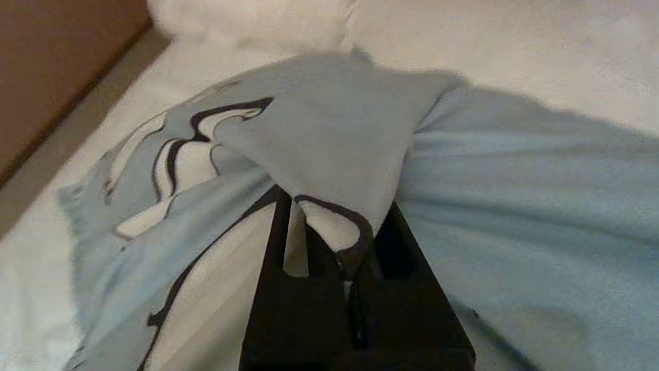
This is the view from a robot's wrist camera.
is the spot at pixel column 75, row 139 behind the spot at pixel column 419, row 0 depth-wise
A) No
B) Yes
B) Yes
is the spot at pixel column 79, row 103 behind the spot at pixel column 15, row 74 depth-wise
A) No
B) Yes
B) Yes
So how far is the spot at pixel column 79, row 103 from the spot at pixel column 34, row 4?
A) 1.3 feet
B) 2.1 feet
A) 1.3 feet
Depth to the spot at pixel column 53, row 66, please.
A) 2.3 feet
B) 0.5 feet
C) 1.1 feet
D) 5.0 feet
D) 5.0 feet
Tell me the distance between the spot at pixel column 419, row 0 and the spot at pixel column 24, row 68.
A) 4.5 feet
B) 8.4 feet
A) 4.5 feet
